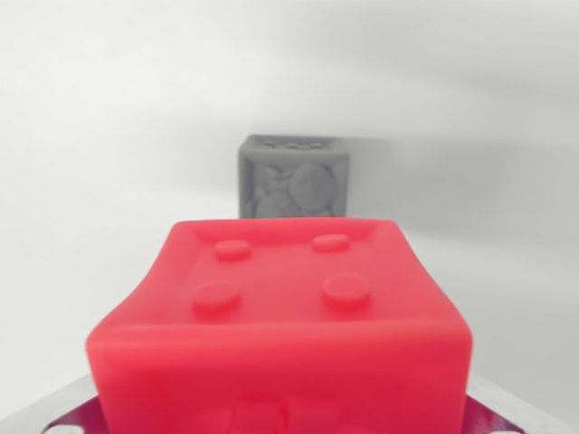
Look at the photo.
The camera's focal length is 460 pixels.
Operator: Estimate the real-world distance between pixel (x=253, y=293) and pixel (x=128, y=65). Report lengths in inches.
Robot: 8.8
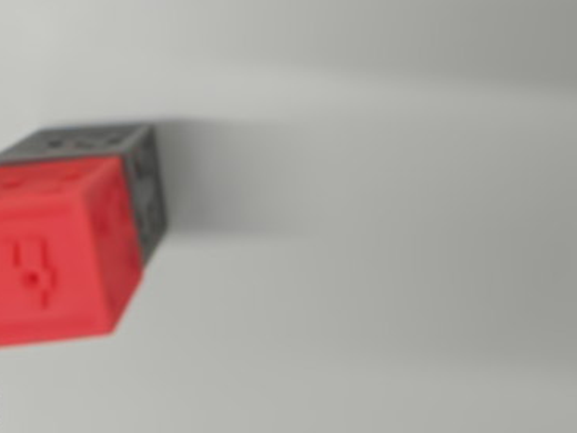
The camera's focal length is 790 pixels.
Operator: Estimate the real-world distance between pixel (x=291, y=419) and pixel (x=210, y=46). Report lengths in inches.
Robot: 7.6
